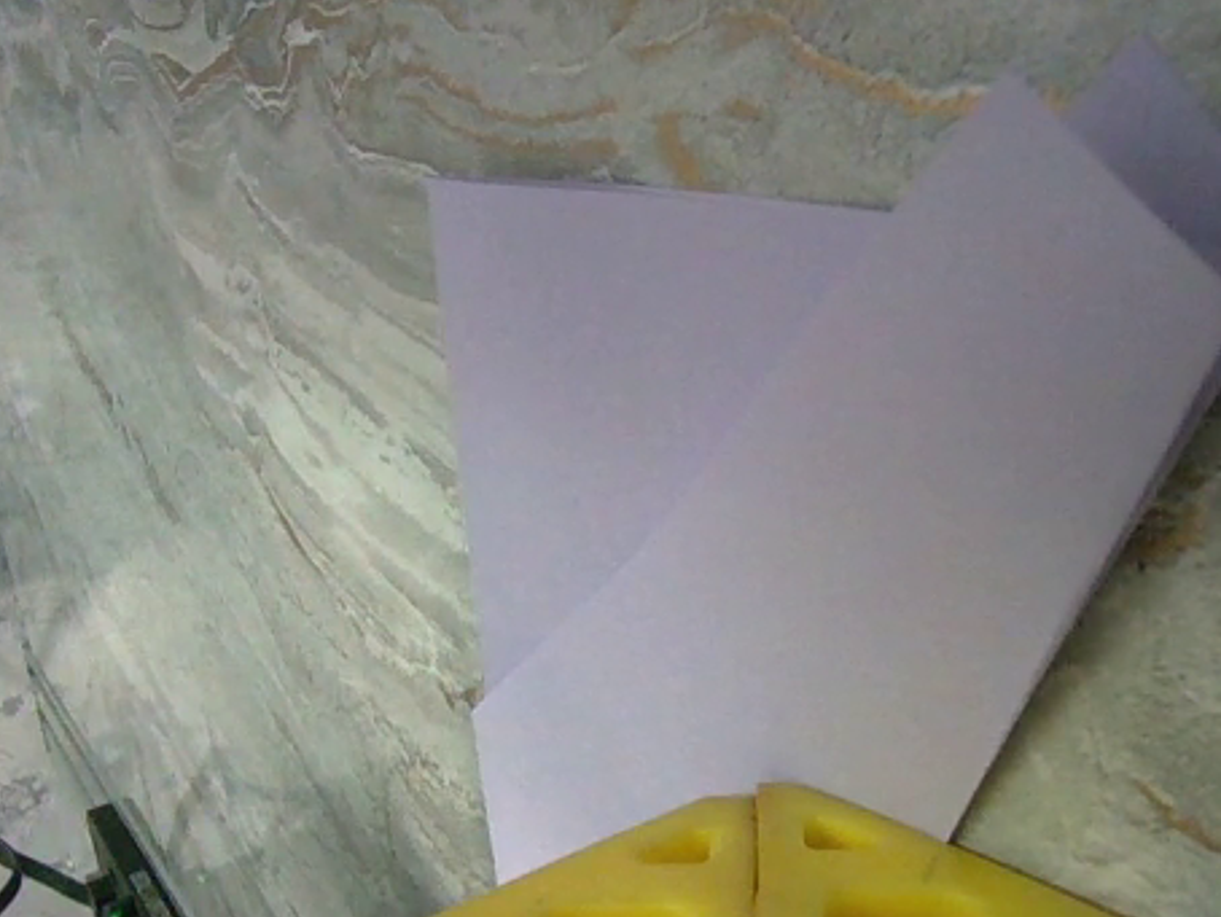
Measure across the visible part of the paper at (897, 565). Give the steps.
Real size ≈ 4.6 cm
Opposite edges: (863, 214), (923, 827)
Apparent size = √((923 - 863)² + (827 - 214)²) = 616 px
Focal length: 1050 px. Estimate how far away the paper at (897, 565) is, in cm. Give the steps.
Depth = focal length × real size / apparent size = 1050 × 4.6 / 616 = 7.8 cm
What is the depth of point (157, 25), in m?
0.182
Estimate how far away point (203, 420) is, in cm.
21.5
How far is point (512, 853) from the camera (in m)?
0.137
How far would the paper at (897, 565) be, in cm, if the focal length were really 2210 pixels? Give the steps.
Depth = focal length × real size / apparent size = 2210 × 4.6 / 616 = 16.5 cm
